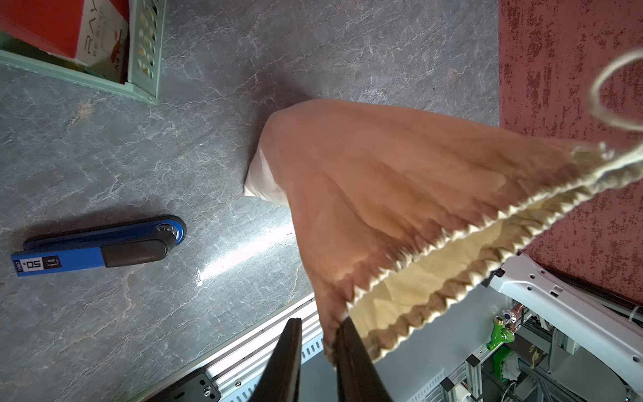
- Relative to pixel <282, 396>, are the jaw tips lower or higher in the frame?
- Higher
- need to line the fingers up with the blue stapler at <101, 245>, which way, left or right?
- Left
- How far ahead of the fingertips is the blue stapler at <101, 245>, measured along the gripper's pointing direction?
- 136 millimetres
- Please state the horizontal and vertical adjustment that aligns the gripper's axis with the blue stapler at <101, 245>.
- 237 millimetres left, 64 millimetres down
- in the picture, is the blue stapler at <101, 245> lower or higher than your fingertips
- Higher
